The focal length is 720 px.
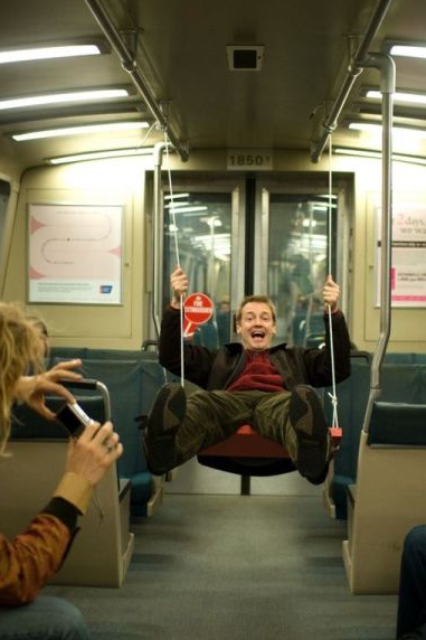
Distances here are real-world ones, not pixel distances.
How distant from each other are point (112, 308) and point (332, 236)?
248 cm

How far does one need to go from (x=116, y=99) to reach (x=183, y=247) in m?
2.51

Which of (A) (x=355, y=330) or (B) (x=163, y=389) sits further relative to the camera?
(A) (x=355, y=330)

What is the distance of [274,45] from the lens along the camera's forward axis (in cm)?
440

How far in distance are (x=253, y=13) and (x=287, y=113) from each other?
81.1 inches

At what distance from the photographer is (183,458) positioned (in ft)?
11.6

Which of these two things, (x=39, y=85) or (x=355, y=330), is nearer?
(x=39, y=85)

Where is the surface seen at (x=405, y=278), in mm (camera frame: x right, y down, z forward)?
(1980, -432, 7405)

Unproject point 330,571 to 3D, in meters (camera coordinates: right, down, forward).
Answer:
(0.71, 1.51, 4.34)

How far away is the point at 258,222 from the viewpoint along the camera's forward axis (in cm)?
779

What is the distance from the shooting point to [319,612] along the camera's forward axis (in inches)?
148

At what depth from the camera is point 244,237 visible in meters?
7.78

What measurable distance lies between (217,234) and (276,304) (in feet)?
3.29

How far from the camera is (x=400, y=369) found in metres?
5.26

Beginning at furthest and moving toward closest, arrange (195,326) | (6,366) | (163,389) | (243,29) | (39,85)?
(195,326) > (39,85) > (243,29) > (163,389) > (6,366)

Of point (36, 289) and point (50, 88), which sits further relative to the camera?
point (36, 289)

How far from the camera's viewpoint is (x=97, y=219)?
24.9ft

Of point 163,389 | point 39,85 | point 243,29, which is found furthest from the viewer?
point 39,85

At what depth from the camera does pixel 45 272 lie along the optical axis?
297 inches

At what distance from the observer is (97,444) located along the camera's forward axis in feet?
6.28

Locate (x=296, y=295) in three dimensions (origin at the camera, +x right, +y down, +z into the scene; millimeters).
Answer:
(908, -260, 7791)

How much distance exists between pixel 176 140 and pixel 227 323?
6.86 ft

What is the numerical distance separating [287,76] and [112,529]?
3211mm
